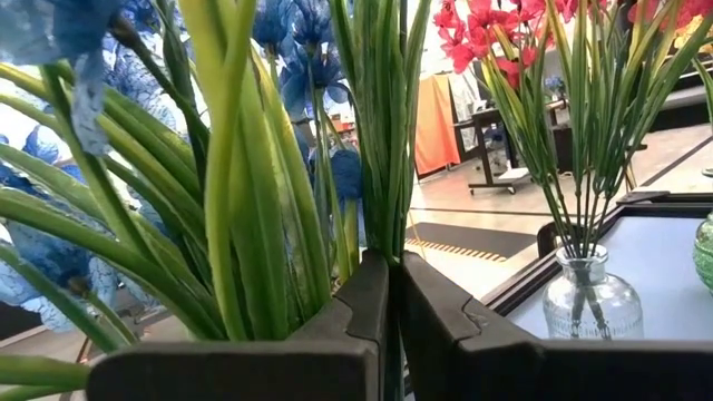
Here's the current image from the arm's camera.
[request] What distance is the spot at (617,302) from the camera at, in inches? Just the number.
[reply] 9.9
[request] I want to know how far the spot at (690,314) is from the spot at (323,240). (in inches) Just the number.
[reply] 16.7
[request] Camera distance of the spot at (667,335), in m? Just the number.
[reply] 0.331
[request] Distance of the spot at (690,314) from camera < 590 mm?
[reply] Yep.
